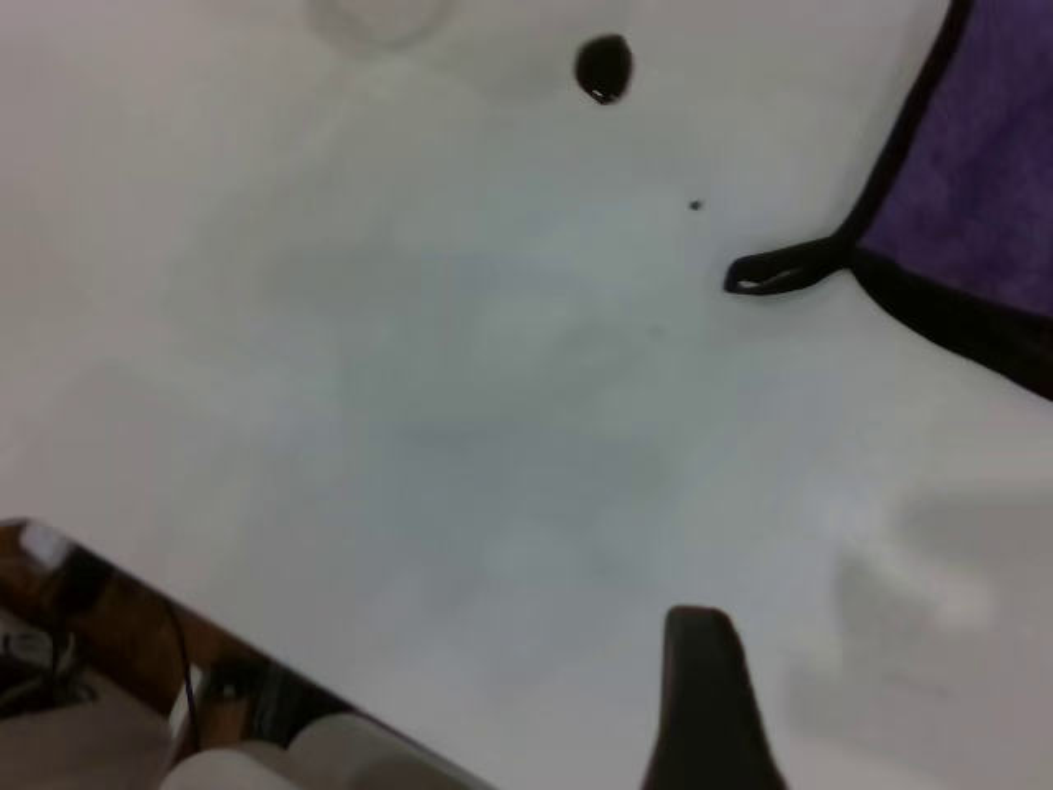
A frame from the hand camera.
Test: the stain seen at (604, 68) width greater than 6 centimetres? no
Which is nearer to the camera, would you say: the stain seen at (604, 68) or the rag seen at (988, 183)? the rag
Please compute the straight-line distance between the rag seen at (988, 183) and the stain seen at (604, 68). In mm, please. approx. 165 millimetres
